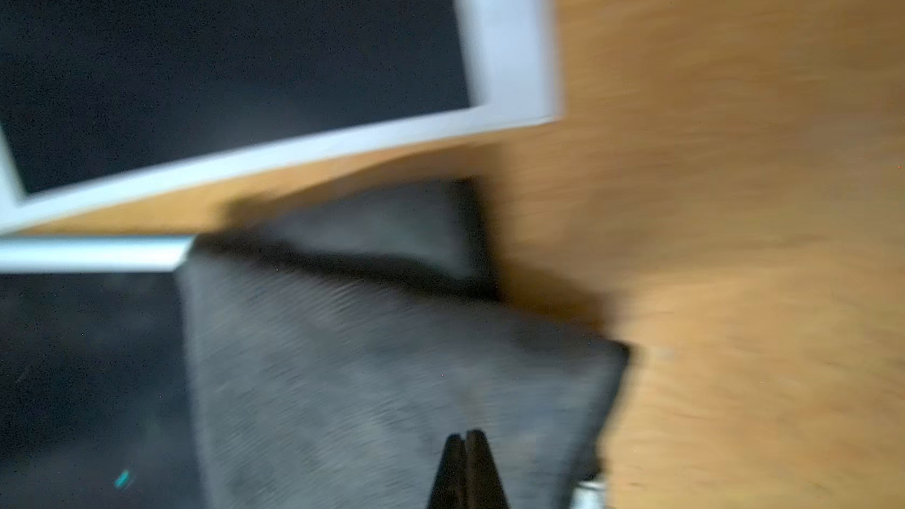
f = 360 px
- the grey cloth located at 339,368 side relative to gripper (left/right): Left
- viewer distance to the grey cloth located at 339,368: 0.139 meters
